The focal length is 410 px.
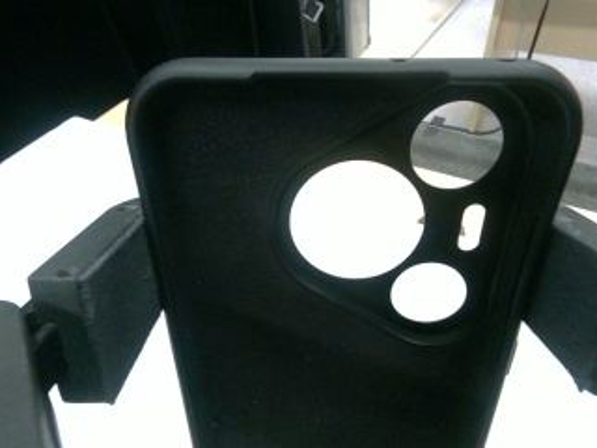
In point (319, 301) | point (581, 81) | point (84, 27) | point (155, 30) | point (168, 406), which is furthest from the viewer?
point (581, 81)

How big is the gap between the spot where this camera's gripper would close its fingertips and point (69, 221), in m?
0.435

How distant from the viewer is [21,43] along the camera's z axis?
111.4 centimetres

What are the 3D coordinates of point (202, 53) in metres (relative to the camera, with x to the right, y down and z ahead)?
(-0.352, -0.626, 1.485)

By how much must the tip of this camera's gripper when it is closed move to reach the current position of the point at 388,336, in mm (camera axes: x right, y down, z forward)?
(9, 17, -27)

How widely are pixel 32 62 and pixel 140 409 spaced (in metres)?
1.224

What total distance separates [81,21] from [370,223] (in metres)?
1.269

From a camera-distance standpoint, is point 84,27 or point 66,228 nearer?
point 66,228

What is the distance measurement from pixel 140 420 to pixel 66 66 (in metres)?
1.281

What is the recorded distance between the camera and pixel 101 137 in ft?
1.871

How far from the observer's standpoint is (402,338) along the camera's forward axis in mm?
85

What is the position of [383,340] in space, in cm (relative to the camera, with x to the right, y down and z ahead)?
(1.8, 2.5, 8.5)

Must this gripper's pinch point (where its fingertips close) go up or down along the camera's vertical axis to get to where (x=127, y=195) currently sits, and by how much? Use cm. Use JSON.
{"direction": "up", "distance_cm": 4.0}

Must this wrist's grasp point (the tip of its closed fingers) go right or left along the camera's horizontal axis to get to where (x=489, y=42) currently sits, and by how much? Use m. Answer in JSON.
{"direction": "right", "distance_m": 0.614}

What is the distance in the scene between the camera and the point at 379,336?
0.085m

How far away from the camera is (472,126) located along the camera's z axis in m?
1.538

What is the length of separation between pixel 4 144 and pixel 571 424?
1.396m

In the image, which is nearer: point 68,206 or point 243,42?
point 68,206

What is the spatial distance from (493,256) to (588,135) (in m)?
1.703

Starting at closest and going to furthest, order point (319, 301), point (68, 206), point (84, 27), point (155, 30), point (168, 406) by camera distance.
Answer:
point (319, 301), point (168, 406), point (68, 206), point (84, 27), point (155, 30)

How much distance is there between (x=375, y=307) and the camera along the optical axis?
86 mm

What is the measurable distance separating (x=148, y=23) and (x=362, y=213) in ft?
4.503

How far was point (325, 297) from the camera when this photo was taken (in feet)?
0.279

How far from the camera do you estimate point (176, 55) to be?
145.4 cm

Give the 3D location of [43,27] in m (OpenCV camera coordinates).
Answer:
(-0.720, -0.558, 1.147)

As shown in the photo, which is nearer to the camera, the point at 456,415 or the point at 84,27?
the point at 456,415

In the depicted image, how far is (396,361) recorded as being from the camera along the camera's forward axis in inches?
3.40
